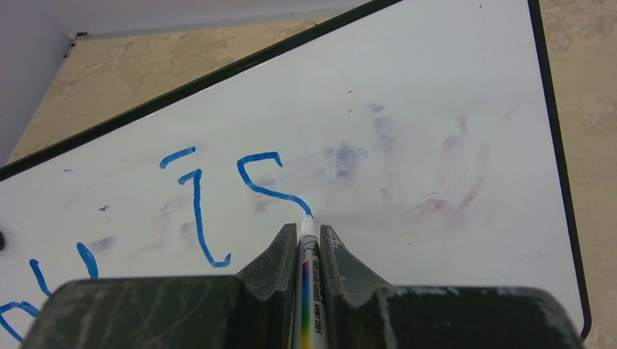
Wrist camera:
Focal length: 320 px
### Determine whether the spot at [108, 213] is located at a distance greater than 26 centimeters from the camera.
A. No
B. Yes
A.

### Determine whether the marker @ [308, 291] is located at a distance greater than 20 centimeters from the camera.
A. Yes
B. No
B.

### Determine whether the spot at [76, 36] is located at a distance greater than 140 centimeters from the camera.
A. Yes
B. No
B.

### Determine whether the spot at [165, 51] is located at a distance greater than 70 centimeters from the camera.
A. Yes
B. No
B.

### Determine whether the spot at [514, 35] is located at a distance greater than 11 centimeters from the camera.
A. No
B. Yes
B.

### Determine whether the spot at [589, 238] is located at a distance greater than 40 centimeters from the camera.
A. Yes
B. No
B.

